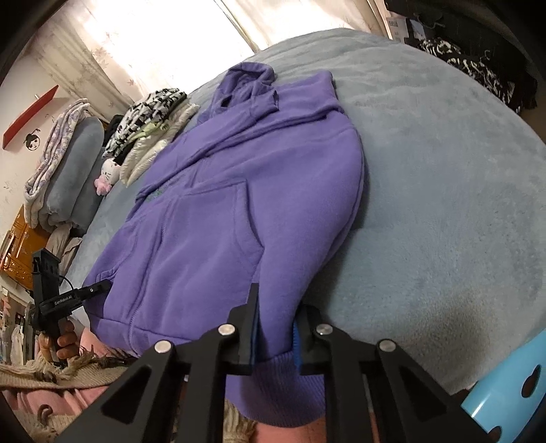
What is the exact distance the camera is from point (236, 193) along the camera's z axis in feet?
0.753

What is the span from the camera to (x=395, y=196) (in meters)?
0.151

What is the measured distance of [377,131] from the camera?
20.3 centimetres

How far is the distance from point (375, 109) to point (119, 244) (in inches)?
18.53

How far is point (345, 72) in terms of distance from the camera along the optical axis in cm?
33.8

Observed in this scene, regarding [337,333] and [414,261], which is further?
[414,261]

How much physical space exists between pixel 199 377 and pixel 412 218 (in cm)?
16.1

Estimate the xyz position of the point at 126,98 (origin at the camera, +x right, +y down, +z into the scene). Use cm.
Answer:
(-116.7, -108.9, 108.2)

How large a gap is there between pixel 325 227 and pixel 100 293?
356 mm

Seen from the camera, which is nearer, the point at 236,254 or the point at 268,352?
the point at 268,352

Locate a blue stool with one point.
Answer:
(512, 385)

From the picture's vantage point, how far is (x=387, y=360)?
5.4cm

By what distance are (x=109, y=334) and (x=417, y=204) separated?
1.178 ft

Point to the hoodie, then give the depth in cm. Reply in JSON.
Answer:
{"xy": [222, 211], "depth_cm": 22.1}

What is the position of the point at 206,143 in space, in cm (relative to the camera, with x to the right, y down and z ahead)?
(-13.5, -18.4, 37.6)

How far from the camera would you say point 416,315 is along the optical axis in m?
0.091

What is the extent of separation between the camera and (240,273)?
0.477 feet

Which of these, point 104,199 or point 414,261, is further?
point 104,199

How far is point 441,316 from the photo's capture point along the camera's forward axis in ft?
0.271
